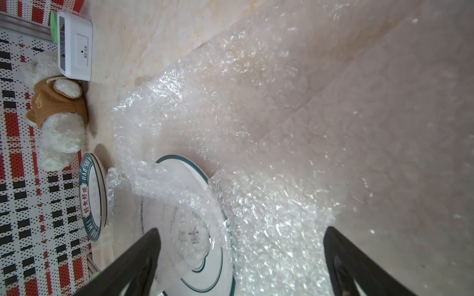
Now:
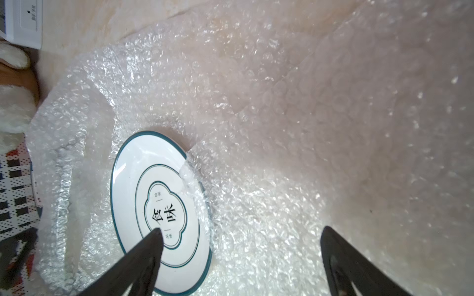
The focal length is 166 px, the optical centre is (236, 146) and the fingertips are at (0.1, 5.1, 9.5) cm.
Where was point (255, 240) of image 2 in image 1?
[281, 276]
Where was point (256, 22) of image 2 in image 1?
[272, 50]
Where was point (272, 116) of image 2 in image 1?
[295, 145]
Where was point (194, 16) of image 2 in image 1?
[210, 48]
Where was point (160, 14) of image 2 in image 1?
[185, 46]
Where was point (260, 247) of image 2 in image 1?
[287, 285]
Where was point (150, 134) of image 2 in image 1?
[176, 158]
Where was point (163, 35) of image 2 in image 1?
[184, 69]
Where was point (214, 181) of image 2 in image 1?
[235, 210]
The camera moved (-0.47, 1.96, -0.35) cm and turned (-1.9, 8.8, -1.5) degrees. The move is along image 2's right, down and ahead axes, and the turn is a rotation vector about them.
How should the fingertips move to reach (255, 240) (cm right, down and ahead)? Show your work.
Same point in image 1: (281, 276)
Lens distortion: small
Without the rotation = (281, 276) rotated by (1.9, -8.8, 1.5) degrees = (251, 265)
Disparity in y = 265 - 240 = 25 px
Pixels from centre = 265 - 146 = 119 px
Depth = (focal length * move down - pixels from centre * move ahead) / disparity = (166 * 1.96 - 119 * (-0.35)) / 25 = (325.36 - (-41.65)) / 25 = 367.01 / 25 = 14.7 cm
Right of the camera ≈ 1.6 cm
Down from the camera ≈ 7.8 cm
From the fingertips = (right, down, depth) - fingertips = (1.6, 7.8, 14.7) - (0.1, 5.1, 9.5) = (1.5, 2.7, 5.2) cm
Between the fingers? no
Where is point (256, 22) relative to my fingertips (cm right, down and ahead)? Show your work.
Same point in image 1: (272, 50)
Lens distortion: small, but non-square pixels can throw off triangulation
Depth by eye ≈ 13.6 cm
Right of the camera ≈ 1.6 cm
Down from the camera ≈ -9.5 cm
From the fingertips = (right, down, depth) - fingertips = (1.6, -9.5, 13.6) - (0.1, 5.1, 9.5) = (1.5, -14.6, 4.1) cm
Between the fingers? no
